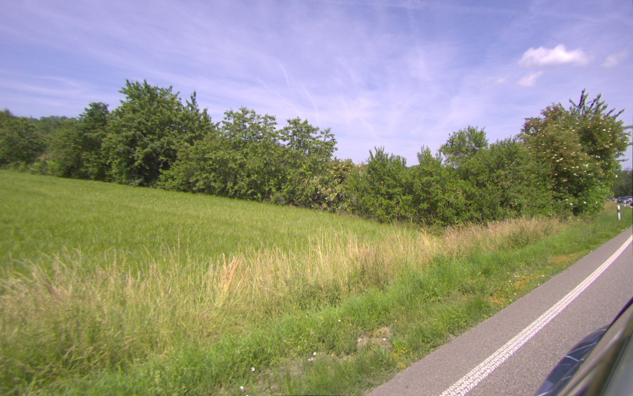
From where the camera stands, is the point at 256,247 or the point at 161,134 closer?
the point at 256,247

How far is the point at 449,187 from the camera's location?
1819cm

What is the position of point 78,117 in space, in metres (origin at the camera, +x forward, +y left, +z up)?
(30.70, 21.90, 6.92)

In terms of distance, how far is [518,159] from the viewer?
16.7 meters

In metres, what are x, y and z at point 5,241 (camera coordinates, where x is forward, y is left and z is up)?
(8.45, 7.92, -1.18)

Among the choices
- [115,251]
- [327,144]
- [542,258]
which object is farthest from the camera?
[327,144]

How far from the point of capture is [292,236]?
11989 mm

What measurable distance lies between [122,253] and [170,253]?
3.80 ft

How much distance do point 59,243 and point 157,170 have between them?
2089 centimetres

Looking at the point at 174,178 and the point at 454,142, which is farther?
the point at 174,178

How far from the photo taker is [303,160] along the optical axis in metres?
22.2

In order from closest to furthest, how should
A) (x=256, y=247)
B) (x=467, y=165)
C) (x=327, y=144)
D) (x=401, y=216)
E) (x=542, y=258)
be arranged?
1. (x=542, y=258)
2. (x=256, y=247)
3. (x=467, y=165)
4. (x=401, y=216)
5. (x=327, y=144)

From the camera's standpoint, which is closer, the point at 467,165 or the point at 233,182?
the point at 467,165

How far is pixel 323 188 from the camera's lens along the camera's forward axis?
2091 centimetres

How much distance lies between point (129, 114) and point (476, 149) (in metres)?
27.0

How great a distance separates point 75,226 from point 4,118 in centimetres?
4703

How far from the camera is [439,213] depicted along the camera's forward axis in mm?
18442

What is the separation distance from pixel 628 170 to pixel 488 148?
51.4 ft

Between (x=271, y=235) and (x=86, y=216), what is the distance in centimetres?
753

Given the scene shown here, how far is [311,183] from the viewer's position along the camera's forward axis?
73.7 feet

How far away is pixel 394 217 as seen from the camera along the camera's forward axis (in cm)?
2035

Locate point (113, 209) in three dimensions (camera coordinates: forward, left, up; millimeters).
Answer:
(15155, 9224, -678)

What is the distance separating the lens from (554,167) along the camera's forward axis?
723 inches
